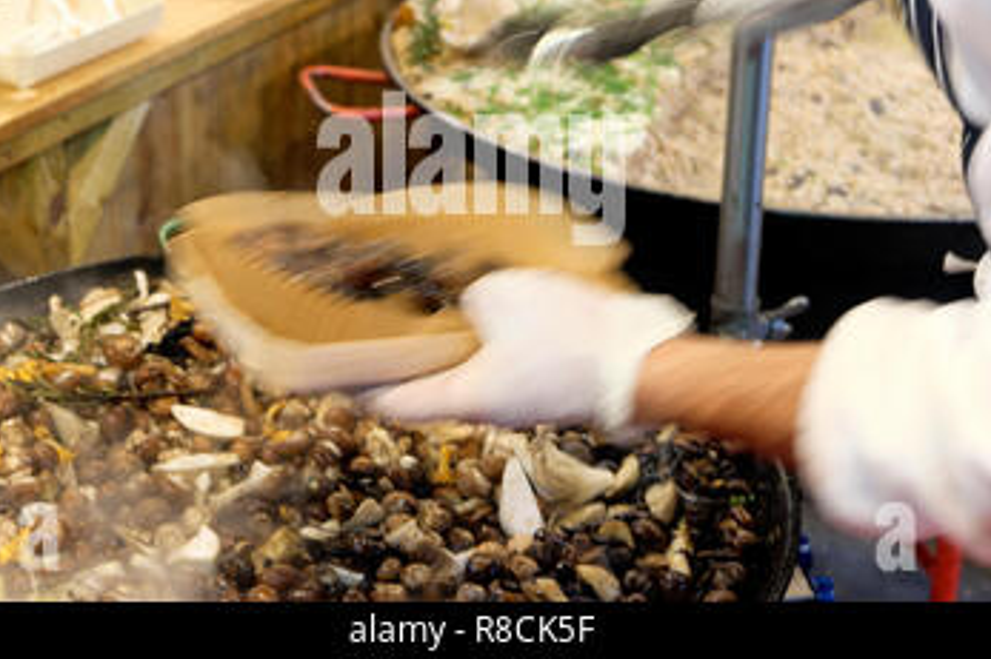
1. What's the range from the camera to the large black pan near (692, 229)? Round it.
215cm
